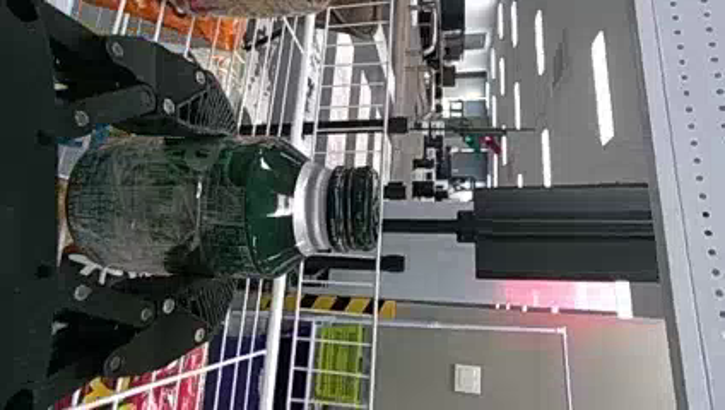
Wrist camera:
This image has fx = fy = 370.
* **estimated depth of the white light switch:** 179.5 cm
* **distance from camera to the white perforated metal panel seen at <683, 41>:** 34.5 cm
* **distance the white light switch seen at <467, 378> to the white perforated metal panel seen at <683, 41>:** 177.4 cm
